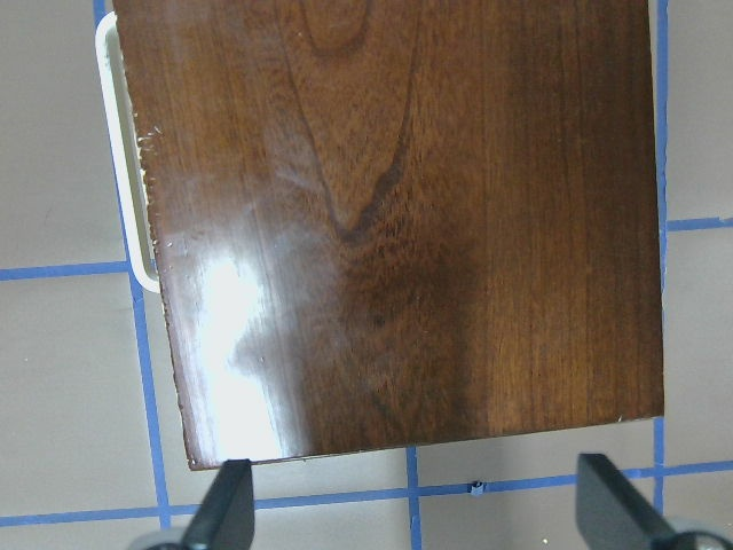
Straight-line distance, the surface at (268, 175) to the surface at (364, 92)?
0.056 m
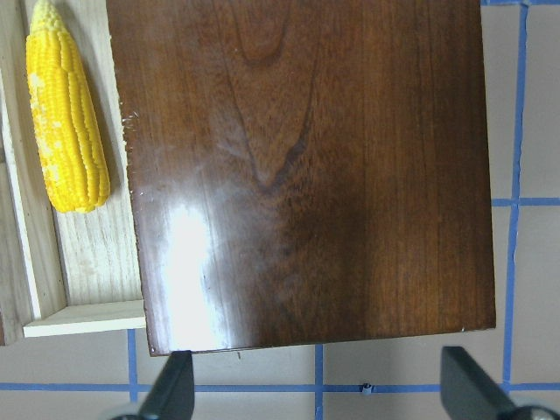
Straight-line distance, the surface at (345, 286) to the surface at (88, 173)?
0.225 m
